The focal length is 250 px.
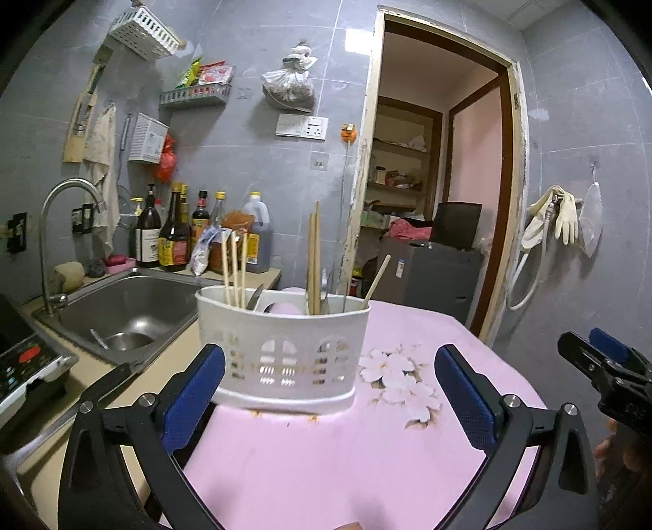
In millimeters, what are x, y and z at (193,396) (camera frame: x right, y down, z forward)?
(-49, 45, 75)

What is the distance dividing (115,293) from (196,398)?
0.676 metres

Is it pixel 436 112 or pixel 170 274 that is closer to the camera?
pixel 170 274

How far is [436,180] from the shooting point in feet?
6.358

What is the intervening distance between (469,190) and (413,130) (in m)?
0.917

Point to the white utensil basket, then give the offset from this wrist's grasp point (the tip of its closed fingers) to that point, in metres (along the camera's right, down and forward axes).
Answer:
[283,359], offset (-0.044, 0.049, 0.106)

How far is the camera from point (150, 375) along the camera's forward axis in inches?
9.61

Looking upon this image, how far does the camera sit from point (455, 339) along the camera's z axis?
1.618 feet

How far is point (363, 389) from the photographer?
0.316 metres

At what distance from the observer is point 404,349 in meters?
0.436

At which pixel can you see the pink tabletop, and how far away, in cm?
(366, 456), 20.2 cm

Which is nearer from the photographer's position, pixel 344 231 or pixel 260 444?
pixel 260 444

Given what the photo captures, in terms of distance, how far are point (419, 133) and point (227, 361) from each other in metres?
2.435

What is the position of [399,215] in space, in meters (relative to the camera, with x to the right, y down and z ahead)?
(0.621, -0.509, 2.050)

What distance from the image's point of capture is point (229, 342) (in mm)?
230

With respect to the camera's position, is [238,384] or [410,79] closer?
[238,384]

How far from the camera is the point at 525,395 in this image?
28.5cm

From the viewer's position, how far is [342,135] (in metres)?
0.757

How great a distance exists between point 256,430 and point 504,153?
135.6 centimetres
